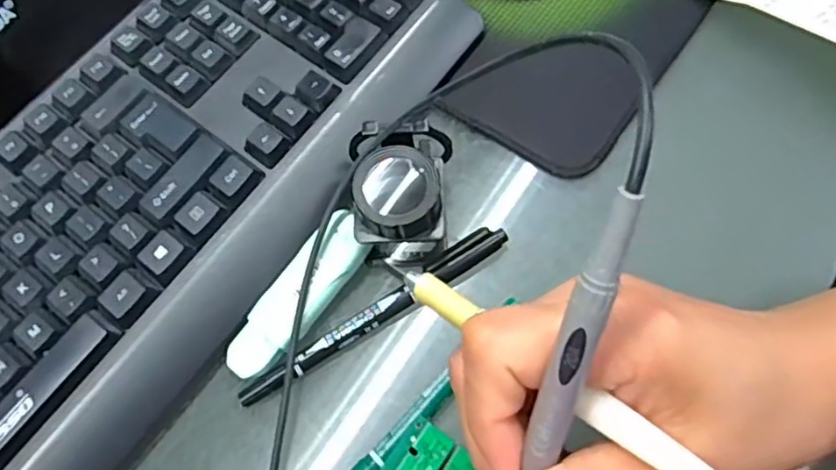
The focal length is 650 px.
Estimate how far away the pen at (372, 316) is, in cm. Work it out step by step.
Opposite edges: (238, 399), (504, 230)
Real size across the line of sight ≈ 14.5 cm
Apparent size = √((504 - 238)² + (399 - 230)²) = 315 px
Depth = focal length · real size / apparent size = 650 · 14.5 / 315 = 29.9 cm
